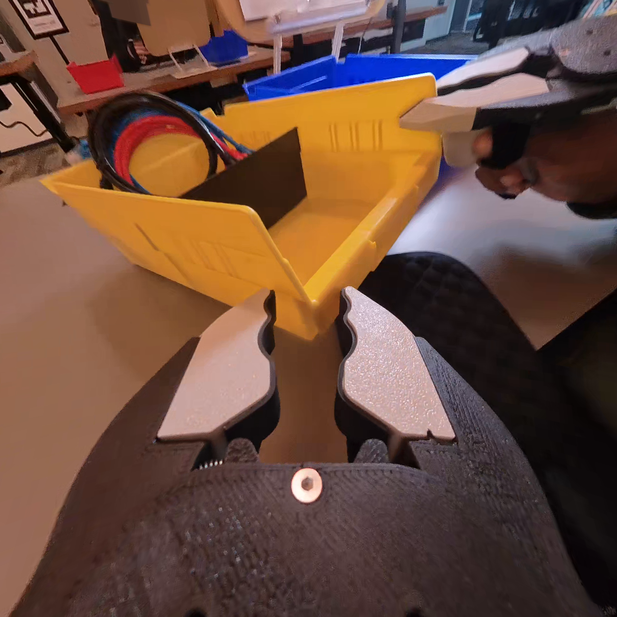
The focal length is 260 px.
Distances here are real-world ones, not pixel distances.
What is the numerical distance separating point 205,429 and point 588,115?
1.000 feet

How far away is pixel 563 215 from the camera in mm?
282

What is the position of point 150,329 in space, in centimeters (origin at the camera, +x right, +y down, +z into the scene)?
(-14.8, 2.0, 24.2)

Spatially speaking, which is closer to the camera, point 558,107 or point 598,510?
point 598,510

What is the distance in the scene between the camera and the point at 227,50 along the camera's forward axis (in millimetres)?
1447

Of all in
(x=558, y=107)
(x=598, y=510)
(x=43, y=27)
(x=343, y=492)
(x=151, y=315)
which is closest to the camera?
(x=343, y=492)

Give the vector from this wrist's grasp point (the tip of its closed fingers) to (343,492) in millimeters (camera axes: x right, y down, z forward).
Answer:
(7, 44, -95)

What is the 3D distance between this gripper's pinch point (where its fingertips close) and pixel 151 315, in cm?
18.9

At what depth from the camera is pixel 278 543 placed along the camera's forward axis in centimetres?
4.3

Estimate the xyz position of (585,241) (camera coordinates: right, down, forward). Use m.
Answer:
(0.273, -0.066, 0.254)

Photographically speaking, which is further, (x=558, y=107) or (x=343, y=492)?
(x=558, y=107)

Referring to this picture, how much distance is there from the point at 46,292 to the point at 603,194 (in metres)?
0.555

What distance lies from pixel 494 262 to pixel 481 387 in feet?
0.487

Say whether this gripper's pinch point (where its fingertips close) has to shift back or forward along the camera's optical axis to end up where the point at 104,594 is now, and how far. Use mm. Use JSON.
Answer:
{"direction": "back", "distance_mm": 107}

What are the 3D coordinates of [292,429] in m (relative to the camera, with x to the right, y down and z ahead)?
(-0.011, 0.081, 0.173)

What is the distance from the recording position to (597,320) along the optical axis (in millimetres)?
199

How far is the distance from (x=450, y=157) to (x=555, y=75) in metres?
0.070

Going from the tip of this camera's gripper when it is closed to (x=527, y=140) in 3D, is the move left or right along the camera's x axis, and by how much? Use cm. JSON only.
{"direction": "right", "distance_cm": 16.7}

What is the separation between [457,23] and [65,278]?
737.2cm

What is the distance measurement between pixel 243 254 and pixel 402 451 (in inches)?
4.15

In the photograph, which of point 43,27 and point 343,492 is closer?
point 343,492

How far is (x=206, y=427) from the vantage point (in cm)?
6.4

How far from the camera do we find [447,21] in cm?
468.7

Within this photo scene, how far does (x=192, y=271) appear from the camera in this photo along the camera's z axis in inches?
7.54

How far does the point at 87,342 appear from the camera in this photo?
0.241 metres

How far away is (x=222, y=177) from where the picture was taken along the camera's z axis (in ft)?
0.716

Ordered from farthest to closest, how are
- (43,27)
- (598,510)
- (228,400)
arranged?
(43,27) > (598,510) > (228,400)
